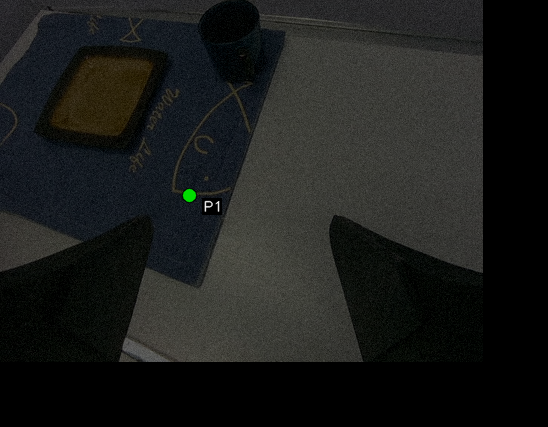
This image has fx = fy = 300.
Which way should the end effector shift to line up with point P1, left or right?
left

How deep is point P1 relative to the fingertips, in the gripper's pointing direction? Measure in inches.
6.7 inches

